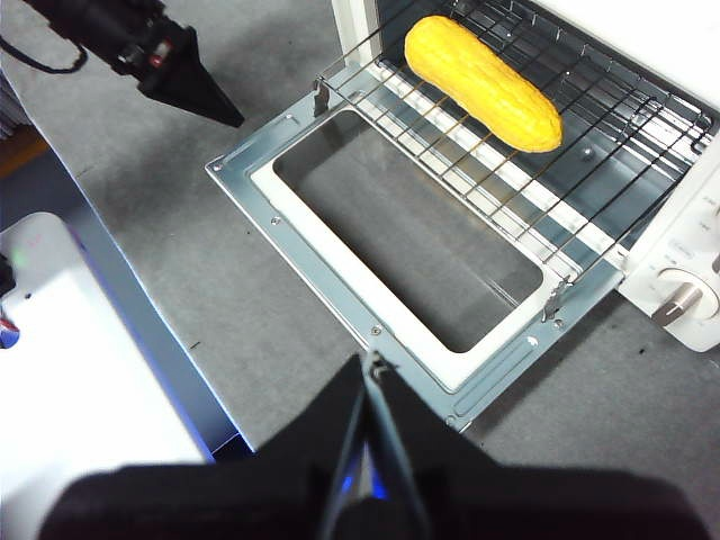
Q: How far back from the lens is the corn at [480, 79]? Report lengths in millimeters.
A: 330mm
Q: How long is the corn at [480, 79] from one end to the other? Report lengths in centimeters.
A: 13.0cm
